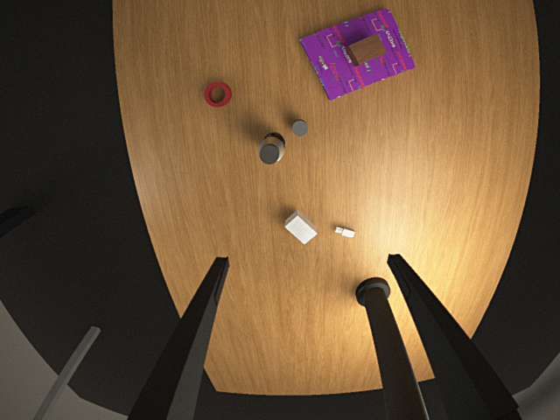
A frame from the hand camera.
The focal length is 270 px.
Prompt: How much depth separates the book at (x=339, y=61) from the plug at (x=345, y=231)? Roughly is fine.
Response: 14 centimetres

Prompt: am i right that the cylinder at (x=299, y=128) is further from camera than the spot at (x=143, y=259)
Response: No

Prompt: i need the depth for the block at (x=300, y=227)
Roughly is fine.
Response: 53 centimetres

